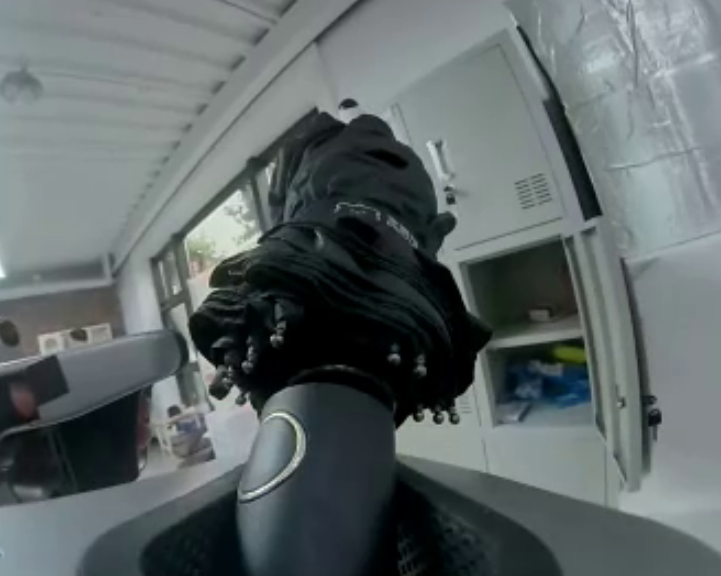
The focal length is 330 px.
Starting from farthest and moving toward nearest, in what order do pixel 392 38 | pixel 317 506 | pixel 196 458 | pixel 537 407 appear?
pixel 196 458, pixel 392 38, pixel 537 407, pixel 317 506

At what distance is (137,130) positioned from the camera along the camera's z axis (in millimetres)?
1956

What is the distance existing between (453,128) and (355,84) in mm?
912

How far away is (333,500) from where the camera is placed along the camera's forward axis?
2.97 inches

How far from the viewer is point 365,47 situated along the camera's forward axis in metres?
1.346

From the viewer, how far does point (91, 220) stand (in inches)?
112.97

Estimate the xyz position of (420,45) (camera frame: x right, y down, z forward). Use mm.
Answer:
(261, -998, 1188)

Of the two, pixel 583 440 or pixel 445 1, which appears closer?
pixel 583 440

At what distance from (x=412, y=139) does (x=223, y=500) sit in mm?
885

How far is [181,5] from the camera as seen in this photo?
46.73 inches

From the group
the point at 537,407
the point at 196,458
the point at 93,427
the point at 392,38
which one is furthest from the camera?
the point at 196,458

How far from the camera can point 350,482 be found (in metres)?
0.080

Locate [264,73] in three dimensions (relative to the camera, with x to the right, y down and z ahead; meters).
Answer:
(-0.518, -1.199, 1.618)

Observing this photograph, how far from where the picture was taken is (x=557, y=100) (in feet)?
2.112

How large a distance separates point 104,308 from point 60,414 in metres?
4.936

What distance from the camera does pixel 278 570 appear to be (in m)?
0.063

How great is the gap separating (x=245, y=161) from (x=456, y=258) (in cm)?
212.6

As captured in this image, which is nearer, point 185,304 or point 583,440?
point 583,440

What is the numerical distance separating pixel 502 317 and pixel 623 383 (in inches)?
25.03

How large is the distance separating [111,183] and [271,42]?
1995 millimetres

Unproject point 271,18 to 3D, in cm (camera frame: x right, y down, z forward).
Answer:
(-45.5, -144.6, 145.3)

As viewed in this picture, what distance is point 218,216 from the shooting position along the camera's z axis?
2847 mm

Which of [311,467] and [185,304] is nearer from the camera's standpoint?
[311,467]
